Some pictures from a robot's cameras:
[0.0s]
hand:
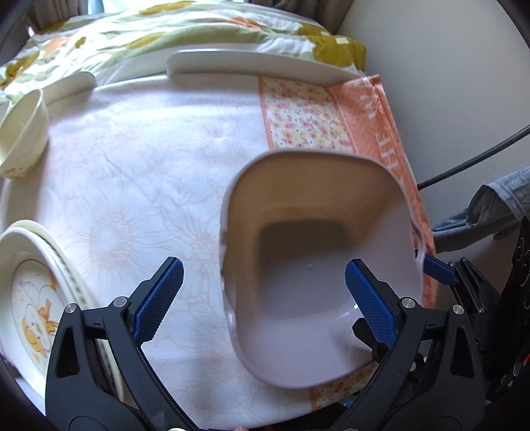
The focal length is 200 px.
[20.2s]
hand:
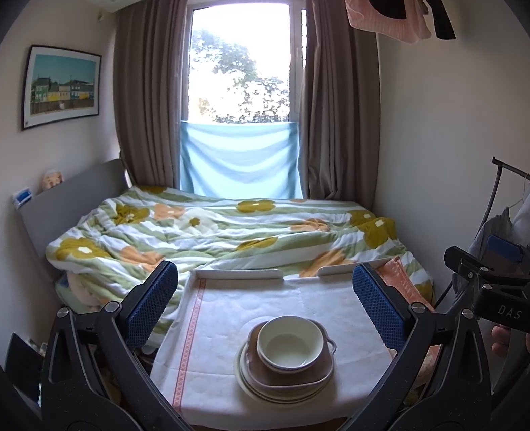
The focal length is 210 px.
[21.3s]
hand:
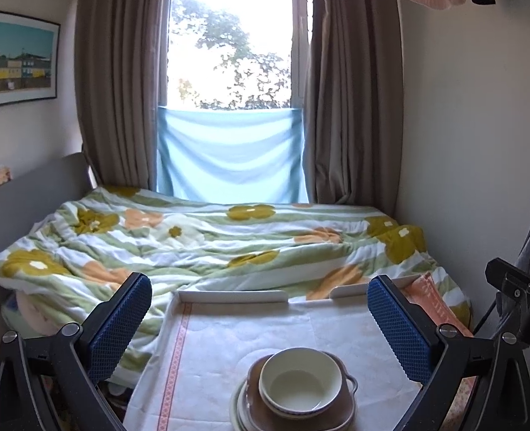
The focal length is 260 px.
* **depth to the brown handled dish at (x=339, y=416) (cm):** 27.8
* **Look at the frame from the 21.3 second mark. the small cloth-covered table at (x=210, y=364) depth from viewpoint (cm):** 45.2
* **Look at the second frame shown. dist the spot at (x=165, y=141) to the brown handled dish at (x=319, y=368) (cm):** 166.9
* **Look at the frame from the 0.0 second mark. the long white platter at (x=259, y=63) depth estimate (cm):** 22.3
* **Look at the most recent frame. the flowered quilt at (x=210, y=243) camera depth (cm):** 124.9
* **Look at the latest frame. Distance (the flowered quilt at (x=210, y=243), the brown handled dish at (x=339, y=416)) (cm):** 105.4
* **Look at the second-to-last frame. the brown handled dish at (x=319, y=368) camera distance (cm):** 29.1
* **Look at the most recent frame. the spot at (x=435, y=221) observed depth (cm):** 117.3
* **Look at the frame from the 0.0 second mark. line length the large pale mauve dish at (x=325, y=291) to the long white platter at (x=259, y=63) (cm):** 27.9
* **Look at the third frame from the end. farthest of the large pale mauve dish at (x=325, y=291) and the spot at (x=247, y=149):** spot at (x=247, y=149)
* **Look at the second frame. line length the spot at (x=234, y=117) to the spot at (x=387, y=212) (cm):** 143.8
